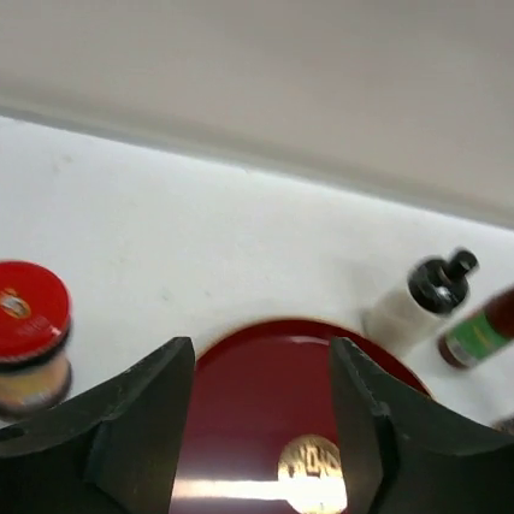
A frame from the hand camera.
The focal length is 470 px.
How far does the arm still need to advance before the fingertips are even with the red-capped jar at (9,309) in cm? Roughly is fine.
around 8 cm
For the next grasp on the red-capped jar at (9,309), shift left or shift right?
left
